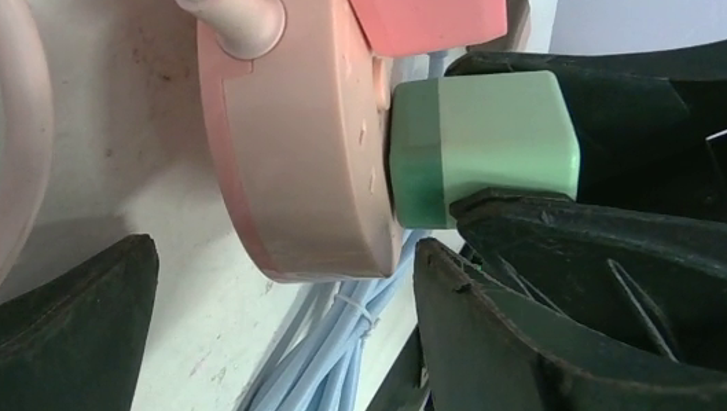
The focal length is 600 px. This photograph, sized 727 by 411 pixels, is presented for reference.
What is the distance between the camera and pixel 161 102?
0.483 feet

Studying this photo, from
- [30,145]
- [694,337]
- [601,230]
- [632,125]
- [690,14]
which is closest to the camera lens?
[30,145]

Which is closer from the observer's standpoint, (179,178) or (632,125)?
(179,178)

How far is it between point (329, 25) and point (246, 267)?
124mm

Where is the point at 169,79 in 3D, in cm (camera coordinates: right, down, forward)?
(-5.0, -3.2, 14.7)

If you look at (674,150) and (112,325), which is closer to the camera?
(112,325)

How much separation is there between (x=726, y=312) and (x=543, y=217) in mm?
59

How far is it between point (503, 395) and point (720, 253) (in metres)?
0.09

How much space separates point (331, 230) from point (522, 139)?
2.17 inches

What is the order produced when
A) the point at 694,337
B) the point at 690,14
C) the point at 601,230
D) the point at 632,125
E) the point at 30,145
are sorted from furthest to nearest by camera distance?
the point at 690,14 > the point at 632,125 > the point at 694,337 > the point at 601,230 > the point at 30,145

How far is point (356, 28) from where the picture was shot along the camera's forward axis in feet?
0.40

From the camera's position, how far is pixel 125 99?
0.14m

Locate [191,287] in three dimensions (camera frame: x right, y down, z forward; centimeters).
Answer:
(-5.4, 2.6, 18.4)

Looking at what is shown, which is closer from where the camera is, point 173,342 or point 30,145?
point 30,145

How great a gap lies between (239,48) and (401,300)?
1.047 ft

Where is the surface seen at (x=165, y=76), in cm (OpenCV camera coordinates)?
(-5.0, -3.3, 14.5)

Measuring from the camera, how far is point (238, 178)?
4.42 inches

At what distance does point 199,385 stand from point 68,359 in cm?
12.3

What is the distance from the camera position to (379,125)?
5.60 inches

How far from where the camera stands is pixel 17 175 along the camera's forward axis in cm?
9.4

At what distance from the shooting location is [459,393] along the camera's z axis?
10.9cm

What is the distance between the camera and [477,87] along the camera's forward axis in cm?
16.1

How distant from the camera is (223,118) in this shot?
0.11 meters
